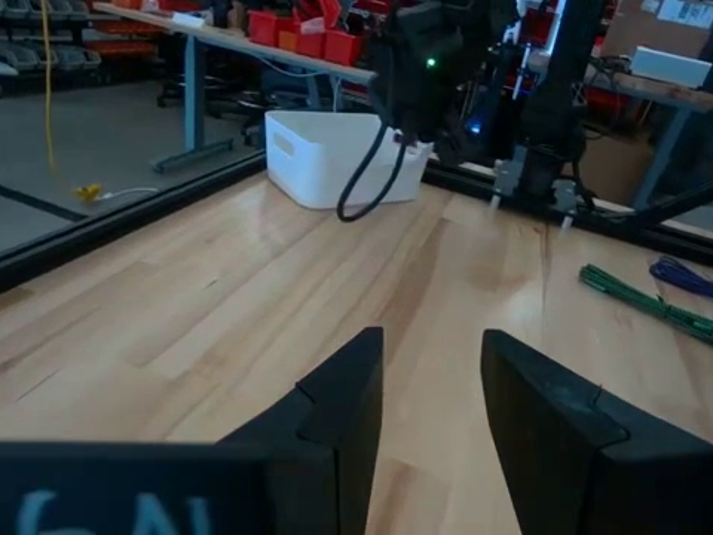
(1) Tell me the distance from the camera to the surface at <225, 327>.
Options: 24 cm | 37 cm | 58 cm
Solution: 37 cm
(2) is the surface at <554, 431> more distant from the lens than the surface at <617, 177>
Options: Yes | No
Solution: No
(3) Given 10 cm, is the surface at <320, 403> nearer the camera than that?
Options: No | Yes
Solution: Yes
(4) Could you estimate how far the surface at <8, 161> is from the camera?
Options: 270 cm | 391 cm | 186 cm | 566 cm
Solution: 270 cm
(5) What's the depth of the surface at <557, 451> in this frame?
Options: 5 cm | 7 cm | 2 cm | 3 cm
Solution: 7 cm
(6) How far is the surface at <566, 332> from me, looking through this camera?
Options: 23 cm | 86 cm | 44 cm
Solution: 44 cm
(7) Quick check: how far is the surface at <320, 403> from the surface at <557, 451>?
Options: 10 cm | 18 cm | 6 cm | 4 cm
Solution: 4 cm
